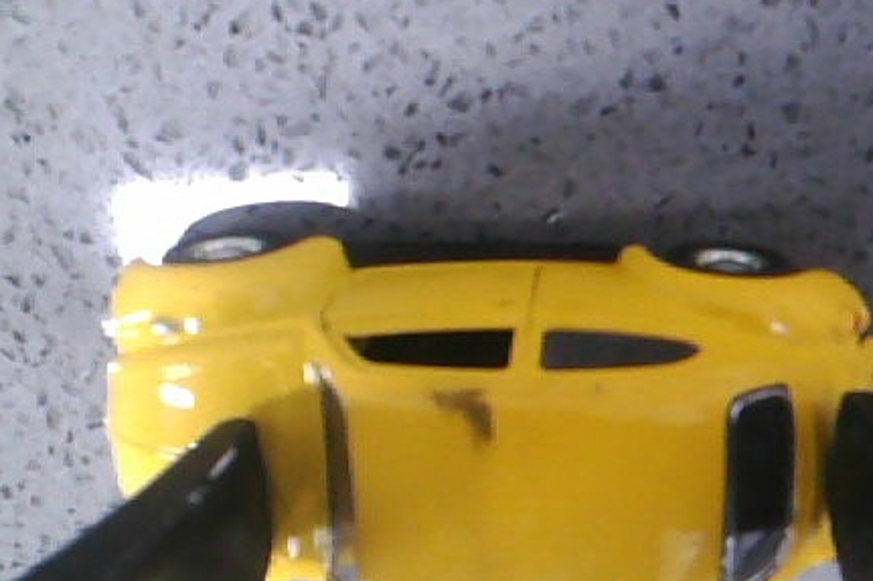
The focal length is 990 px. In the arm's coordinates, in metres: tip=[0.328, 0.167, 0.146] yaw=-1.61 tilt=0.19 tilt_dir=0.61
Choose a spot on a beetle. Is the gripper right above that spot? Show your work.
Beetle: at (529, 456)
Spot straight below the gripper: (566, 483)
Gap right in the picture ≈ -0.003 m
Gap up in the picture ≈ 0.006 m
Picture right, in the arm's axes = (cos(yaw), sin(yaw)) = (cos(-1.61), sin(-1.61)) = (-0.039, -0.999)
Picture up, in the arm's axes = (-sin(yaw), cos(yaw)) = (0.999, -0.039)
Move = gap right × picture right + gap up × picture up = -0.003 × (-0.039, -0.999) + 0.006 × (0.999, -0.039) = (0.006, 0.003) m
Goal = tip + move = (0.328, 0.167) + (0.006, 0.003) = (0.334, 0.170) m
Distance to move = √(0.006² + 0.003²) = 0.007 m
Lined up (within 0.02 m)? 0.007 < 0.02, so yes
